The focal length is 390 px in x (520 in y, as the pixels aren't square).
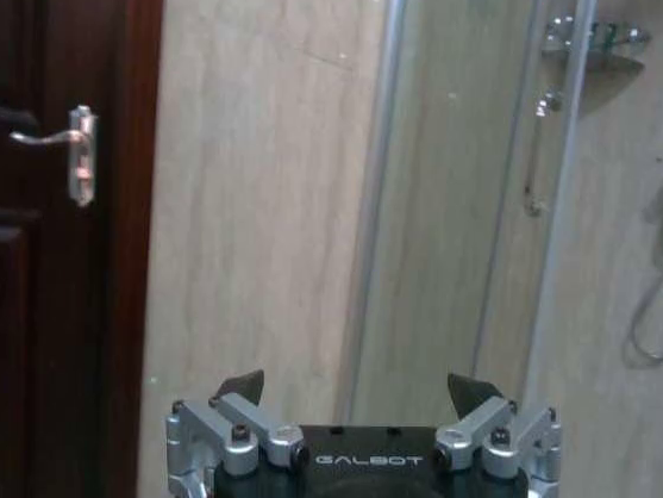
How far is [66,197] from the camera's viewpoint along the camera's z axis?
78.6 centimetres

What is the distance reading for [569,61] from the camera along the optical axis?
0.626 m

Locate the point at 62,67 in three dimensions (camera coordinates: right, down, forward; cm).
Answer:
(-51.7, -26.2, 75.2)

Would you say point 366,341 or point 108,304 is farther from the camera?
point 366,341

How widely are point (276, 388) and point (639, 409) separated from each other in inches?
45.31

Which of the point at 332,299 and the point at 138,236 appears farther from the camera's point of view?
the point at 332,299

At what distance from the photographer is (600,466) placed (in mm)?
1290

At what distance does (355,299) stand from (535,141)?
517mm

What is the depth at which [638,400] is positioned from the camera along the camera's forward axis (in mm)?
1209

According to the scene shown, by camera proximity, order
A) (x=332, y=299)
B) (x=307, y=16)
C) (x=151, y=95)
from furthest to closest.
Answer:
(x=332, y=299) → (x=307, y=16) → (x=151, y=95)

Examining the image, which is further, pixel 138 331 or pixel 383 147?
pixel 383 147

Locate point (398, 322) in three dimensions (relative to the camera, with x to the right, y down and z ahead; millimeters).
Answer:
(158, 129, 908)

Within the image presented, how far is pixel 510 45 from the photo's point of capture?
70.2 cm

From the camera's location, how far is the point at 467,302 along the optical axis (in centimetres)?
74.6

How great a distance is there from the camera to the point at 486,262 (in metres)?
0.718

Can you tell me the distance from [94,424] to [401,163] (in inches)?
32.39

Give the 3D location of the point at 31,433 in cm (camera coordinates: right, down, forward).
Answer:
(-63.4, 29.2, 82.2)

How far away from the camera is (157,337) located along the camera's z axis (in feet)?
2.670

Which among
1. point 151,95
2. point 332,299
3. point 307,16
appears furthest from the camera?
point 332,299

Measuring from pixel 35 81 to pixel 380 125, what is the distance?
0.724 metres

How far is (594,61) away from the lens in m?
1.275

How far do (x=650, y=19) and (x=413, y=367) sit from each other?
124.1 centimetres

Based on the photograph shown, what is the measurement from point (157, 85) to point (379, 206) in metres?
0.533
